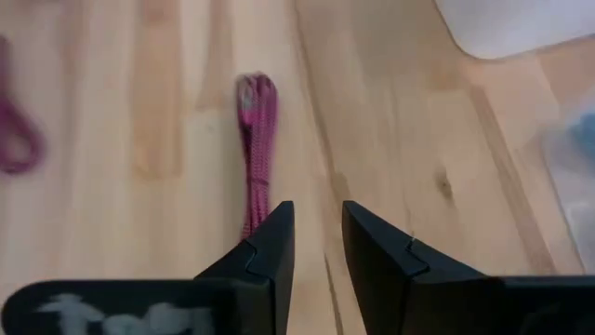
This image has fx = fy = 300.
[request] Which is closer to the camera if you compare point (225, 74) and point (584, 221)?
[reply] Point (584, 221)
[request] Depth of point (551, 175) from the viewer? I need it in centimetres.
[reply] About 18.7 cm
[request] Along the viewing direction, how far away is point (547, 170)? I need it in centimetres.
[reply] About 19.0 cm
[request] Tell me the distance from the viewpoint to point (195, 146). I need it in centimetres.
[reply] About 21.7 cm
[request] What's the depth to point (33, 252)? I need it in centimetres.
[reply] About 20.3 cm
